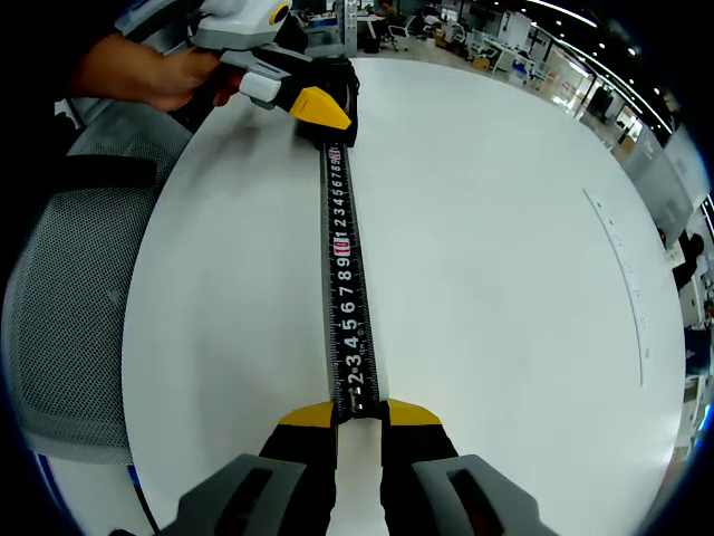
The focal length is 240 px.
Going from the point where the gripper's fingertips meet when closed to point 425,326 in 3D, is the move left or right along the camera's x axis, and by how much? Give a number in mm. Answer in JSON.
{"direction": "right", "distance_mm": 39}

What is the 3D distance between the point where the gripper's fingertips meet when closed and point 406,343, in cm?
4.1

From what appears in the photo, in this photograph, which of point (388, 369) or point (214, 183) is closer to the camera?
point (388, 369)

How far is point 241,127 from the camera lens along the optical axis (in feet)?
0.78

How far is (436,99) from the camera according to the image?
26.2cm

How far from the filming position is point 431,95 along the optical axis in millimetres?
268

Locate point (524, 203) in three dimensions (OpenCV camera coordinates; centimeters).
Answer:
(17.1, -8.4, 19.1)

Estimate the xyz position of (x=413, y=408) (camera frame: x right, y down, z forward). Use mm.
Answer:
(23, 55, 93)

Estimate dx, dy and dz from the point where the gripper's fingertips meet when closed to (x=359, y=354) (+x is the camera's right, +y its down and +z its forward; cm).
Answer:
(-0.4, -2.6, -1.0)

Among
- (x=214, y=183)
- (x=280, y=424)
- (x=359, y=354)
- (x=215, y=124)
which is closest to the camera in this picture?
(x=280, y=424)

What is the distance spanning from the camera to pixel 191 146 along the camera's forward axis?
23.2 centimetres

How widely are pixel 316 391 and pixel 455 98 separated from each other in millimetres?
431

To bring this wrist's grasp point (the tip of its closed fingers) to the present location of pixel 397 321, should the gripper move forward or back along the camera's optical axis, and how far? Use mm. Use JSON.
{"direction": "forward", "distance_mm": 26}

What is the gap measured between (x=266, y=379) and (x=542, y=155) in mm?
427

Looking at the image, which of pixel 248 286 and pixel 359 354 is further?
pixel 248 286

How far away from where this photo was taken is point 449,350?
0.474ft

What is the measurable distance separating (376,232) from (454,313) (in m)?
0.08

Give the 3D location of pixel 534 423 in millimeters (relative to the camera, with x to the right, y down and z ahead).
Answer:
(136, 109, 122)

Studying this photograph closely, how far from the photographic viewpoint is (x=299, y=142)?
0.707 ft

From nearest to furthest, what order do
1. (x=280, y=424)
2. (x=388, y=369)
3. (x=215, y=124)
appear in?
(x=280, y=424) → (x=388, y=369) → (x=215, y=124)

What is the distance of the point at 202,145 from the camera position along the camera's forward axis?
0.23 metres

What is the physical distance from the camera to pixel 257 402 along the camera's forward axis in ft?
0.43

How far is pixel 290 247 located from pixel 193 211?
0.12 m

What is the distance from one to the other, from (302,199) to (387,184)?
74mm

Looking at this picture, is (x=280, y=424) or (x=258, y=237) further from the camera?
(x=258, y=237)

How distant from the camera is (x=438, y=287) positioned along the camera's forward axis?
0.16 metres

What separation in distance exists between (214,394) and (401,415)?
13.0 cm
